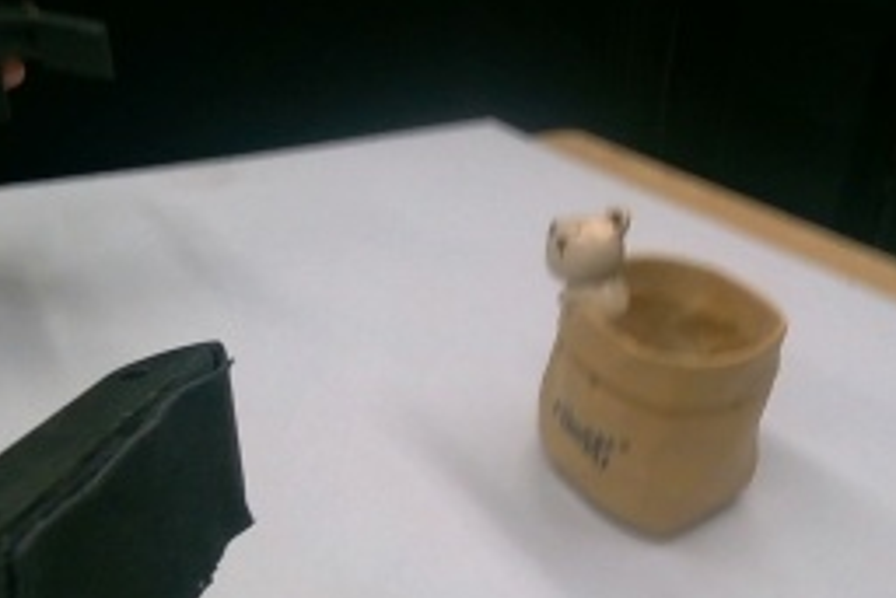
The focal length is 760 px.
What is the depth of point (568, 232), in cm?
25.6
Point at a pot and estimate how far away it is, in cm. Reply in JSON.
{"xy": [656, 403], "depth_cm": 24.2}
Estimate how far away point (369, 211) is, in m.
0.523
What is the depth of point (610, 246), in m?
0.254
